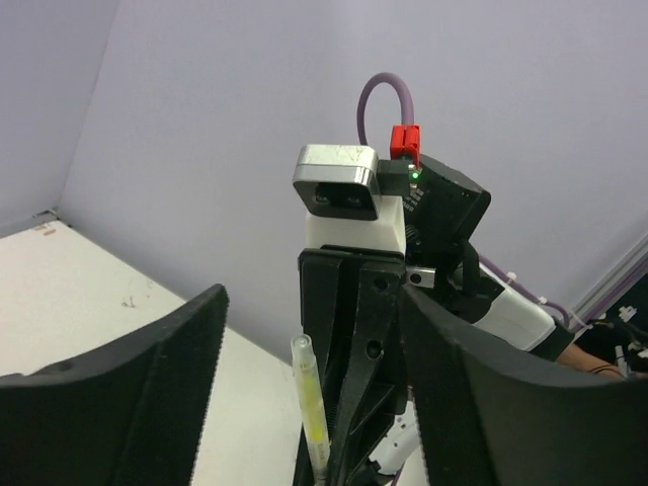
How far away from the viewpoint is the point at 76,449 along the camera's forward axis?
0.211 ft

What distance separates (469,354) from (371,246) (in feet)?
0.481

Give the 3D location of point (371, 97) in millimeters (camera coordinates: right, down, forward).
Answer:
(72, -262, 696)

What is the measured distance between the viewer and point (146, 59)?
751 mm

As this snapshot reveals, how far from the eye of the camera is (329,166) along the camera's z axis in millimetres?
194

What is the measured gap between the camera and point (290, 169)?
2.536 ft

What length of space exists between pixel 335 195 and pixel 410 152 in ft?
0.148

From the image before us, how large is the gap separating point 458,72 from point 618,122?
268 mm

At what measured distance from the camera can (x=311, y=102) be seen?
0.720 meters

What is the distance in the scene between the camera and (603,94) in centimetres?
62.1

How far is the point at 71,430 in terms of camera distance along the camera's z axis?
0.063 metres

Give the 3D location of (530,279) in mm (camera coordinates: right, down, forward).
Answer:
(381, 65, 749)

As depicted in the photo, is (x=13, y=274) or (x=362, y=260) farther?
(x=13, y=274)

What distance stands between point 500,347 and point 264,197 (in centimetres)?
74.5

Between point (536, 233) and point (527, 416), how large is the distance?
0.741 m

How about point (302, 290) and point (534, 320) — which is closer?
point (302, 290)

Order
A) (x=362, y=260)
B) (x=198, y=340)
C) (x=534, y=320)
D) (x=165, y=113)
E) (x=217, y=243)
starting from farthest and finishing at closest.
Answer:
(x=217, y=243)
(x=165, y=113)
(x=534, y=320)
(x=362, y=260)
(x=198, y=340)

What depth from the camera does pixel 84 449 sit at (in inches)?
2.60

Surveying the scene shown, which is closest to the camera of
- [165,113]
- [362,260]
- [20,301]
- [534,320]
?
[362,260]

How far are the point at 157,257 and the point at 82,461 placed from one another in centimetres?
89.9

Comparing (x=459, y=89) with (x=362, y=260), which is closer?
(x=362, y=260)

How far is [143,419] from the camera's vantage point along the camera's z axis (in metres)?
0.083

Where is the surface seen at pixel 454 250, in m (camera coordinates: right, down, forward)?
(0.095, 0.003, 0.302)
